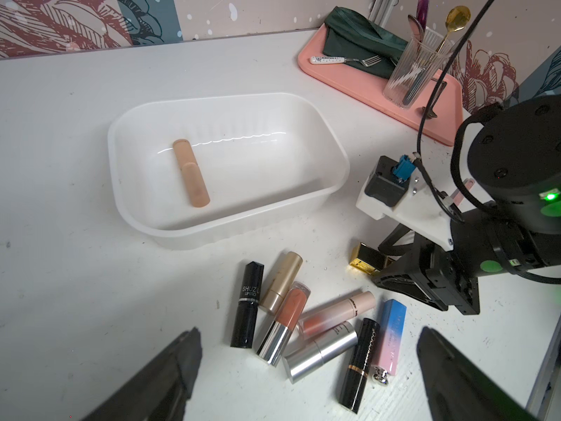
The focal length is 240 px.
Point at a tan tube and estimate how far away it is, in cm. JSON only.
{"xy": [191, 174], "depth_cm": 28.3}
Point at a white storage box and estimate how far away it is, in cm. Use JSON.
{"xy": [270, 156], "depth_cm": 35.1}
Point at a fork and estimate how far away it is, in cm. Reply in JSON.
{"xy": [317, 60], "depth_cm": 49.8}
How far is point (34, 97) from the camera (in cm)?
30.3
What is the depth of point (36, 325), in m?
0.20
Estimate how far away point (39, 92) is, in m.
0.31
